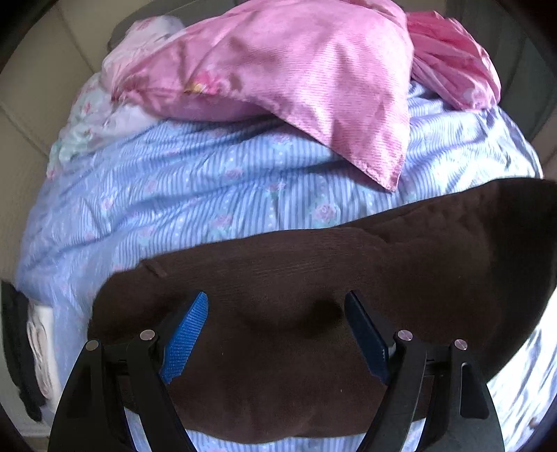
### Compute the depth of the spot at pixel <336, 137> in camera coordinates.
19.7 cm

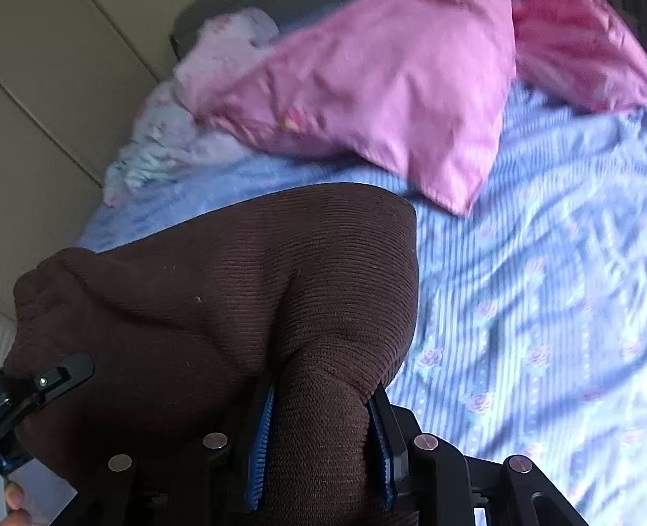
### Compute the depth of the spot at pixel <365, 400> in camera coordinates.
9.8 cm

